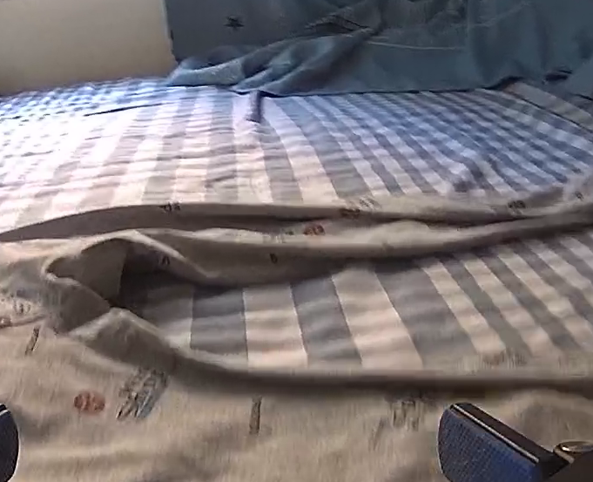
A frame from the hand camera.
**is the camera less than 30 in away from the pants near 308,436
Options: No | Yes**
Yes

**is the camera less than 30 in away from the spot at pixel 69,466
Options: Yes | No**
Yes

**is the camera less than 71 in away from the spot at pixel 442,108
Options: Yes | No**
Yes

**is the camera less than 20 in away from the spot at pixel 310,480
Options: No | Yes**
Yes

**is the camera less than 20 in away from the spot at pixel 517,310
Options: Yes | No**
Yes

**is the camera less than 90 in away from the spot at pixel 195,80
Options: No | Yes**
Yes

